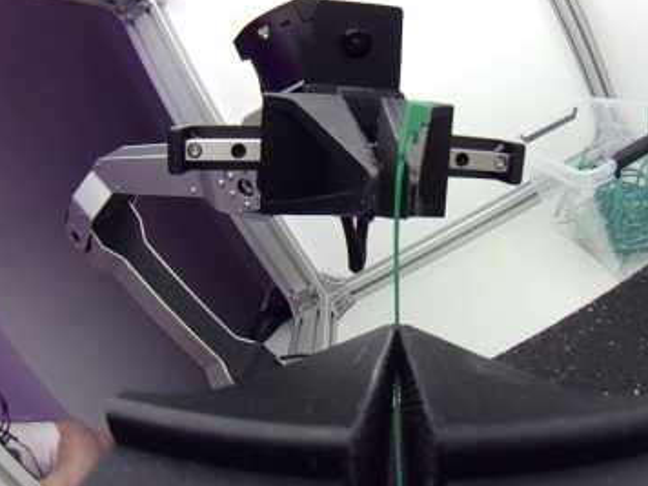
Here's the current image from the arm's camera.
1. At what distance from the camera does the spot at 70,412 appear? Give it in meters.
1.145
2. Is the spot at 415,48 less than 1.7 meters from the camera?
yes
